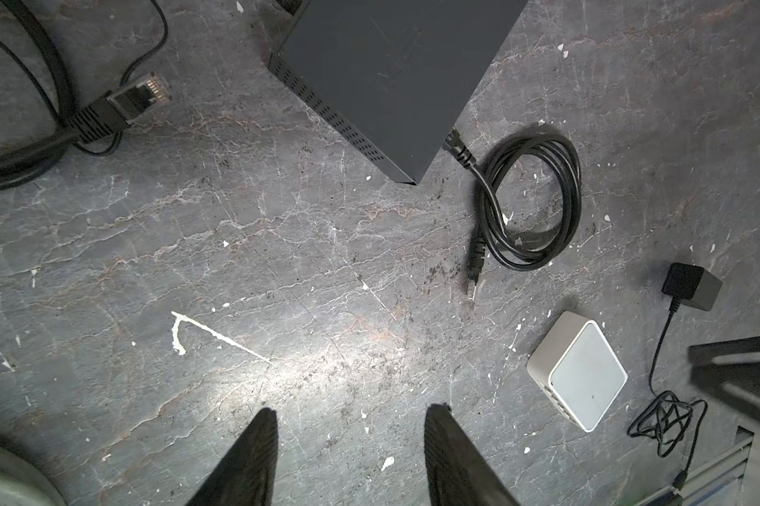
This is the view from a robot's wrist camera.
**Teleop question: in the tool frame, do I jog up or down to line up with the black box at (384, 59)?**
up

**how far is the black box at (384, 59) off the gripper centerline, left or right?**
right: 2.0 cm

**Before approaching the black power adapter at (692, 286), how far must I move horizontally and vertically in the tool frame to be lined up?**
right: 36.2 cm, down: 8.8 cm

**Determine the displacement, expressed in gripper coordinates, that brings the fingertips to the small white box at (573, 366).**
right: 20.1 cm, down: 12.1 cm, forward: 13.9 cm

